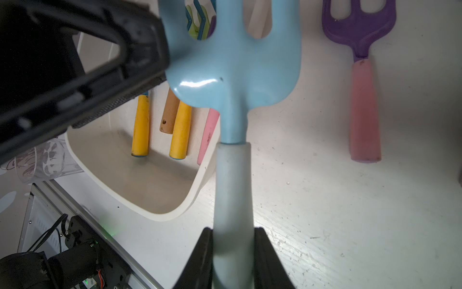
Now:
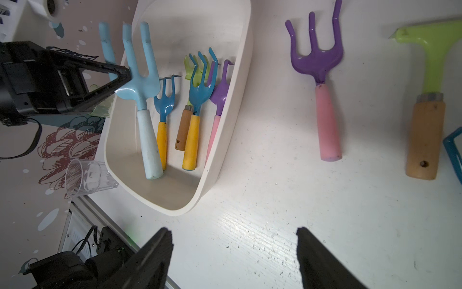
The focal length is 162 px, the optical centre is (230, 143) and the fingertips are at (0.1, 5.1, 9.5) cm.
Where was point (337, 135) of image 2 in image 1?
[377, 131]
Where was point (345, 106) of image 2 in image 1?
[389, 92]
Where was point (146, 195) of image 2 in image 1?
[123, 190]
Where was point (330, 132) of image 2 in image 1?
[370, 126]
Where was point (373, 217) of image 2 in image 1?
[408, 233]
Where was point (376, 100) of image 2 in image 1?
[432, 87]
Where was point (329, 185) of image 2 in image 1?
[355, 191]
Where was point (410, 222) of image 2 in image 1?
[454, 244]
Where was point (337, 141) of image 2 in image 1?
[376, 138]
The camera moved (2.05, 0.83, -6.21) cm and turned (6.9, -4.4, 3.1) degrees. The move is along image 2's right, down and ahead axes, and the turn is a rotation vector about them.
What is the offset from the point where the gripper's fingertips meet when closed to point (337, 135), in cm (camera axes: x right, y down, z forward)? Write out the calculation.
Match in image 1: (377, 131)
Lens distortion: small
With the camera's turn undone = (377, 131) rotated by (-6.9, 4.4, -3.1) degrees = (400, 141)
Disparity in x = 400 - 337 = 63 px
Pixels from centre = 400 - 230 = 170 px
Depth = (focal length * move right - pixels from centre * move ahead) / disparity = (162 * 2.05 - 170 * (-6.21)) / 63 = (332.1 - (-1055.7)) / 63 = 1387.8 / 63 = 22.0 cm
Right of the camera = (x - centre x) * depth / focal length = (337 - 230) * 22.0 / 162 = 14.5 cm
Down from the camera = (y - centre y) * depth / focal length = (135 - 143) * 22.0 / 162 = -1.1 cm
From the fingertips = (right, down, depth) - fingertips = (14.5, -1.1, 22.0) - (0.1, 5.1, 9.5) = (14.4, -6.2, 12.5) cm
Between the fingers? no
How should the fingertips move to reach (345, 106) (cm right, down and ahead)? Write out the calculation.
Match in image 1: (389, 92)
Lens distortion: small
With the camera's turn undone = (389, 92) rotated by (-6.9, 4.4, -3.1) degrees = (406, 100)
Disparity in x = 406 - 345 = 61 px
Pixels from centre = 406 - 230 = 176 px
Depth = (focal length * move right - pixels from centre * move ahead) / disparity = (162 * 2.05 - 176 * (-6.21)) / 61 = (332.1 - (-1092.96)) / 61 = 1425.06 / 61 = 23.4 cm
Right of the camera ≈ 16.7 cm
Down from the camera ≈ -5.0 cm
From the fingertips = (right, down, depth) - fingertips = (16.7, -5.0, 23.4) - (0.1, 5.1, 9.5) = (16.6, -10.1, 13.9) cm
Between the fingers? no
